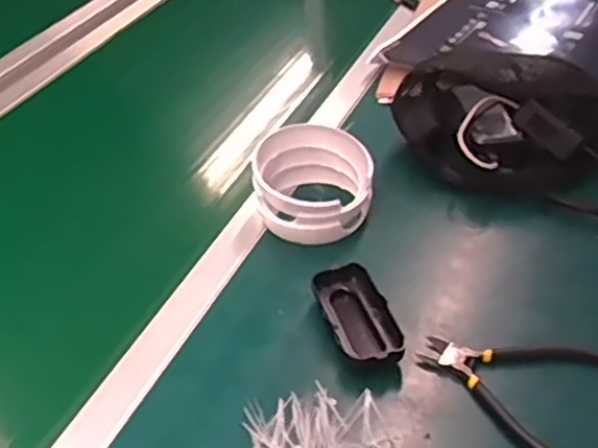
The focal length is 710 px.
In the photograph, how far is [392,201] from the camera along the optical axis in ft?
2.50

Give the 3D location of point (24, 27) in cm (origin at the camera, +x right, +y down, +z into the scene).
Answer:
(-60.0, -42.9, 155.4)

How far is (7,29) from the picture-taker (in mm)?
1525

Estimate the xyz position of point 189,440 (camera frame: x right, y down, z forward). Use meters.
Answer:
(-0.084, 0.165, 0.536)

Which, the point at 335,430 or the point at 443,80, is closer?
the point at 335,430

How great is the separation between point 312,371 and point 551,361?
197 mm

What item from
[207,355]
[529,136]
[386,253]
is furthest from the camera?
[529,136]

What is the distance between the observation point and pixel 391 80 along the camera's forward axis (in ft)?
3.02

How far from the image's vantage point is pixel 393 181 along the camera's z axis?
0.78 metres

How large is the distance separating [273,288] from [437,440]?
0.683ft

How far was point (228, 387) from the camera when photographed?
1.901ft

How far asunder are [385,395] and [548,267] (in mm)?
211

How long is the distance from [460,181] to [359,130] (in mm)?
216

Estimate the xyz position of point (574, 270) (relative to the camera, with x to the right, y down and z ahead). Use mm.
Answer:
(258, 44, 660)

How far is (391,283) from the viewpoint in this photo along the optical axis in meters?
0.64

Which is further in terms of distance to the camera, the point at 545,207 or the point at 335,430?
the point at 545,207

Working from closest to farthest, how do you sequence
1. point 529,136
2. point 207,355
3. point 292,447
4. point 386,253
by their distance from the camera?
point 292,447 → point 207,355 → point 386,253 → point 529,136

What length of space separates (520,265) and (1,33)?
1.28 meters

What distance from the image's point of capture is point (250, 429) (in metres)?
0.54

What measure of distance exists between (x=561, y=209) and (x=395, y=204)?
171 millimetres

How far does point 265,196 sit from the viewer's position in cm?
69.3

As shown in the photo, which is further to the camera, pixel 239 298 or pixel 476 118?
pixel 476 118

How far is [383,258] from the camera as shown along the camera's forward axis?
26.21 inches
